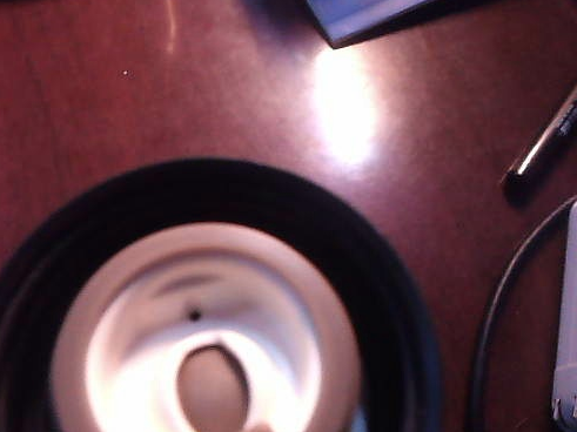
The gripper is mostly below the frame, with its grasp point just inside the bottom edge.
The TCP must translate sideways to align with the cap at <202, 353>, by 3 millimetres to the right.
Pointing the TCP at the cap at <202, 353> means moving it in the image up.
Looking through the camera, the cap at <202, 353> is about 75 millimetres away.
